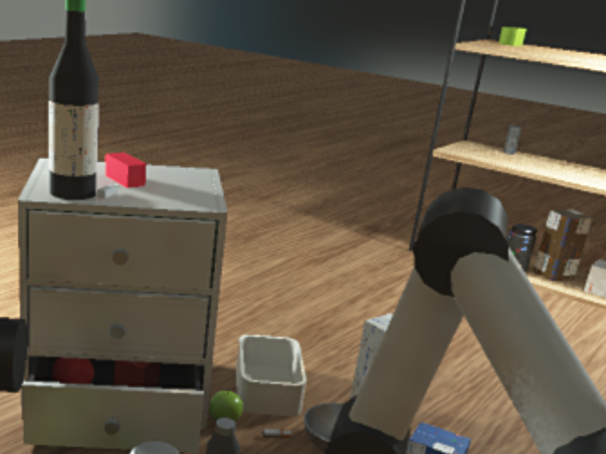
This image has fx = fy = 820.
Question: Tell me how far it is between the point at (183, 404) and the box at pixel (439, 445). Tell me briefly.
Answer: Roughly 47 centimetres.

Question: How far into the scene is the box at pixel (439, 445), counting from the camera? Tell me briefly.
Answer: Depth: 146 centimetres.

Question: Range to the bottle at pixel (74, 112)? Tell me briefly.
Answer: About 125 centimetres.

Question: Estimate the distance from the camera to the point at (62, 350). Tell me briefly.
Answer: Maybe 134 centimetres.

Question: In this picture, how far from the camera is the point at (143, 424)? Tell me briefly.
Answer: It's 131 centimetres away.

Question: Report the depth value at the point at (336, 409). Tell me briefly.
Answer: I'd estimate 150 centimetres.

